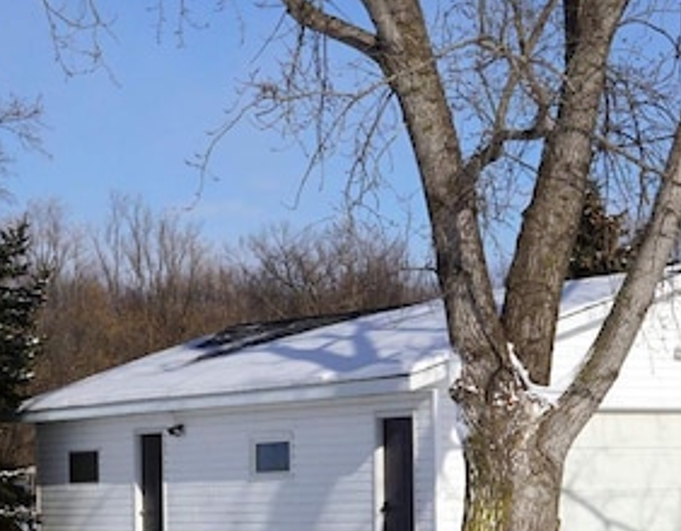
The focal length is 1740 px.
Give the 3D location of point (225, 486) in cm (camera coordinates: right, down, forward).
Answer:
(-150, 290, 2295)

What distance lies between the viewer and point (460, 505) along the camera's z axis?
19.3 metres

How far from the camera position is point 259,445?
2235 centimetres

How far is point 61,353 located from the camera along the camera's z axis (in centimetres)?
5771

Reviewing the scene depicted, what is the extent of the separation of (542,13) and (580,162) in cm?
236

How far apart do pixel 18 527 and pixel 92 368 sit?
26.8m

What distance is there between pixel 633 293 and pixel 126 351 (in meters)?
45.0

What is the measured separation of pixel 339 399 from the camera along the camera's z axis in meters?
20.7

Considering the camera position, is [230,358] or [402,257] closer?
[230,358]

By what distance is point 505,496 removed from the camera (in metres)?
14.6

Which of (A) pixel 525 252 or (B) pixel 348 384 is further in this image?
(B) pixel 348 384

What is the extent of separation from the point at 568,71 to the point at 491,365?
2.56m

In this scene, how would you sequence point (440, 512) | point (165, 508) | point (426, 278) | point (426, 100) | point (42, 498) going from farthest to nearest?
point (426, 278)
point (42, 498)
point (165, 508)
point (440, 512)
point (426, 100)

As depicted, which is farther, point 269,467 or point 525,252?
point 269,467

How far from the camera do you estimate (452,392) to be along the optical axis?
1523cm

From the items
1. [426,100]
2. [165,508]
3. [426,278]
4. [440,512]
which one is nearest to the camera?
[426,100]

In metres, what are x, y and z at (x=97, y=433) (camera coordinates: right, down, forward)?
(-3.67, 2.55, 26.70)

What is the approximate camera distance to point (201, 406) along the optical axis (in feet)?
75.5

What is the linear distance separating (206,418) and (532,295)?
9188 mm

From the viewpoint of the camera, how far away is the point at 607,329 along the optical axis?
49.2ft

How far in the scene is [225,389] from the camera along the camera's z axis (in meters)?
22.3

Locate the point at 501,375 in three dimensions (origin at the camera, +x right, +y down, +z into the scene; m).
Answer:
(1.36, 0.93, 14.67)

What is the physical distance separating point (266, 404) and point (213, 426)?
1.77m
